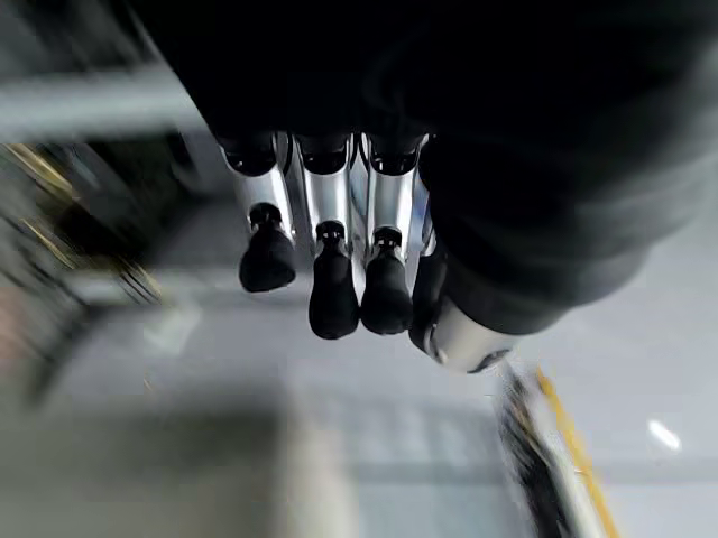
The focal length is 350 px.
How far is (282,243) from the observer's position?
0.118m

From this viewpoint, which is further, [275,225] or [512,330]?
[275,225]

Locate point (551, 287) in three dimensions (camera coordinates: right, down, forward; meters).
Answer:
(0.037, -0.001, 0.070)

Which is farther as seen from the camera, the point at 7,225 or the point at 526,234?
the point at 7,225

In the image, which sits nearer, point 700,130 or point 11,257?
point 700,130

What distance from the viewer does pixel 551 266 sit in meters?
0.066

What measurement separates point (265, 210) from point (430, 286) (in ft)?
0.202

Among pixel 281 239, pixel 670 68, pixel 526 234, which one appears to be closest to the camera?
pixel 670 68

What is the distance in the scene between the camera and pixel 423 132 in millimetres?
67

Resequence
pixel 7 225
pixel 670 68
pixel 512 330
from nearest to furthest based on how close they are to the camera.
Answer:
pixel 670 68 < pixel 512 330 < pixel 7 225

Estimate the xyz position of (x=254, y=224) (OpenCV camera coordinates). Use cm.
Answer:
(-3.9, -2.4, 12.3)

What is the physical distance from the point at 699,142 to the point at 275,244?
0.103 m

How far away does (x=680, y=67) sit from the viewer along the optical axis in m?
0.041

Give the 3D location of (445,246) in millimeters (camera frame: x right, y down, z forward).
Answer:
(19, -11, 80)

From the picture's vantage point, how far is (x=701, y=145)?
0.157 feet

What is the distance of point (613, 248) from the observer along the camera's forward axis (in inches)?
2.37

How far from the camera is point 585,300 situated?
7.2 centimetres

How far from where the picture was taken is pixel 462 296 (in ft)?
0.291

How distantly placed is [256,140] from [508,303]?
0.264 ft

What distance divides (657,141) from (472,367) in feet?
0.267

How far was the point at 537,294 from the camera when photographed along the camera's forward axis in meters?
0.073

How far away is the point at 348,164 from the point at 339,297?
4.8 centimetres
